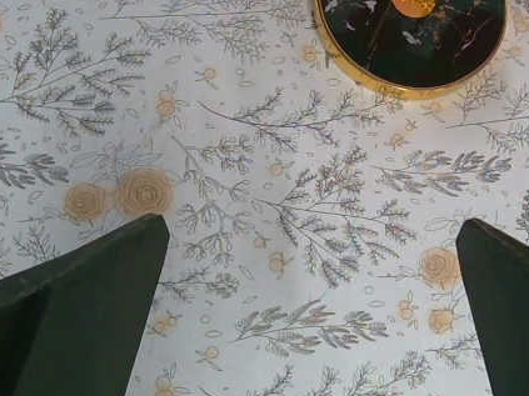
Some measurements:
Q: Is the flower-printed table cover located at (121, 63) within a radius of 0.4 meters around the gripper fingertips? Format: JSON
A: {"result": true}
